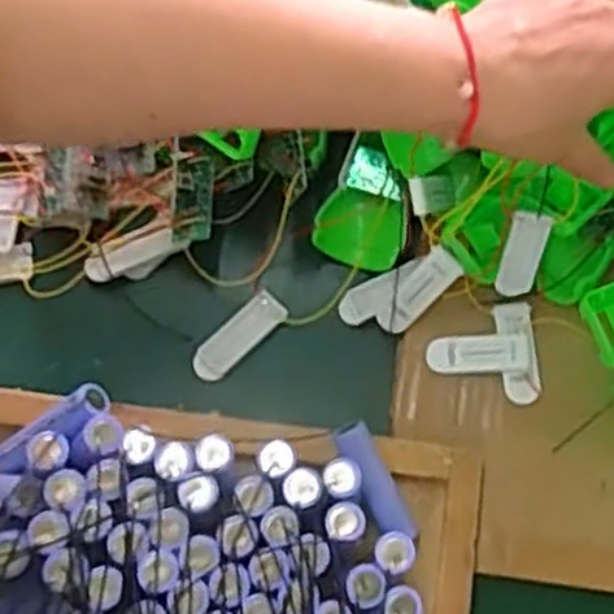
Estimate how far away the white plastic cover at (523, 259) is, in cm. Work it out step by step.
Edge pixels: (534, 212), (509, 298)
True span ≈ 4.9 cm
Span in the image = √((534 − 509)² + (298 − 212)²) = 90 px
Focal length ≈ 930 px
Depth = focal length × true span ÷ span in the image = 930 × 4.9 ÷ 90 = 50.6 cm
